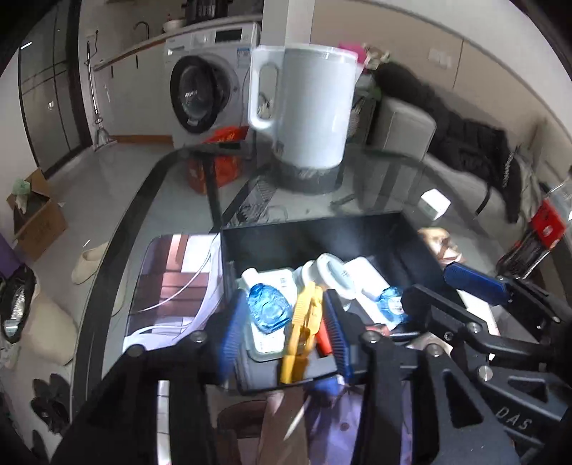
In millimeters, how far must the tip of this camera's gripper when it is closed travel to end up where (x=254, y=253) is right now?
67

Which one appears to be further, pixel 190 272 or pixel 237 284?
pixel 190 272

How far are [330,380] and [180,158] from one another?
46.0 centimetres

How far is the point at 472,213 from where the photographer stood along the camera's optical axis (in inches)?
14.43

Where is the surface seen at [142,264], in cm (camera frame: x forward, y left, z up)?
(21.6, 16.5, -3.1)

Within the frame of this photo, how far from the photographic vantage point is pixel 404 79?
27.65 inches

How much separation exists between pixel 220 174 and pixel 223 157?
0.065m

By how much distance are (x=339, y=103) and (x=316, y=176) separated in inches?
5.53

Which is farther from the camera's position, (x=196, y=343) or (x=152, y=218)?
(x=152, y=218)

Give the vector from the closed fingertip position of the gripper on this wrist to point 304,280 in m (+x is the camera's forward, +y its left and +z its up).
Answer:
(0.057, -0.017, -0.002)

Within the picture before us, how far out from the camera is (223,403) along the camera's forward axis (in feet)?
0.440

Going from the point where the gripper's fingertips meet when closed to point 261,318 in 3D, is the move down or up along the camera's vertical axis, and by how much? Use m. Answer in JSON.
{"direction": "down", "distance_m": 0.028}

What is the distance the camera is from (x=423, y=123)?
0.623 m

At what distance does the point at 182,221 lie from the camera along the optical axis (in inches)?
10.88

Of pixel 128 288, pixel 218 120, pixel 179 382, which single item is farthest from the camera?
pixel 218 120

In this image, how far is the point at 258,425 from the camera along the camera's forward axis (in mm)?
124

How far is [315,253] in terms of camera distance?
20.6cm

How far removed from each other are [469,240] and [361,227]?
28.5cm

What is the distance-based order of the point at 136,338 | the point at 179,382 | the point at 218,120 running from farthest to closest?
the point at 218,120
the point at 136,338
the point at 179,382

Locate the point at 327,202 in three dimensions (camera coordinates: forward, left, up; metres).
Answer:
(0.323, -0.064, 0.052)

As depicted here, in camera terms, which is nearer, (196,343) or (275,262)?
(196,343)

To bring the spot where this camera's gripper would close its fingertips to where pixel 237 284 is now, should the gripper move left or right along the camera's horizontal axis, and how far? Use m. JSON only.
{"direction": "left", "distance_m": 0.042}

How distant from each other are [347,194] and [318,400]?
0.965 feet

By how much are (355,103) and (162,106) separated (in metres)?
1.329

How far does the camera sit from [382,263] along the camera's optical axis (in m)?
0.235

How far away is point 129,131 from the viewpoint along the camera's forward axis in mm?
1455

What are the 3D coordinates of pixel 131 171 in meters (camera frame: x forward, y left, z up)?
(1.195, 1.052, 0.456)
